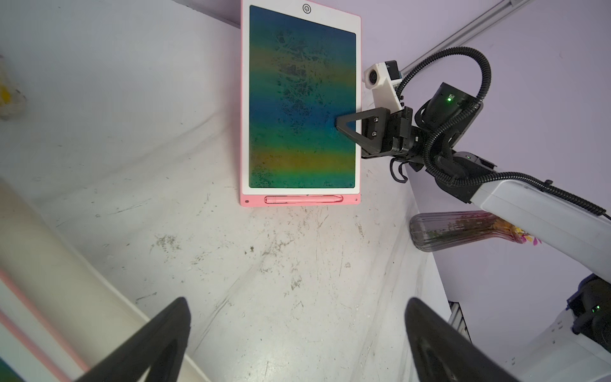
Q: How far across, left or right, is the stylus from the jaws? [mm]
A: Right: 27 mm
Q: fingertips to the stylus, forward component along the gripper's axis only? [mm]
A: Approx. 223 mm
